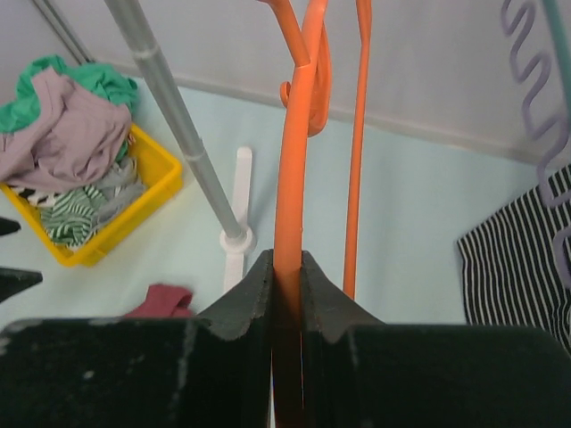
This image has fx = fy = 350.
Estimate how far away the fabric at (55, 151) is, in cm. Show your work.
Physical span ≈ 19.7 cm
Opposite edges: (36, 188), (86, 91)
Span in pixels = √((86 - 36)² + (188 - 91)²) = 109 px
Depth = focal length · physical span / span in pixels = 350 · 19.7 / 109 = 63.3 cm
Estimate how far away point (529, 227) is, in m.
0.537
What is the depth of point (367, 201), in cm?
60.7
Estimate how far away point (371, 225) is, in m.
0.586
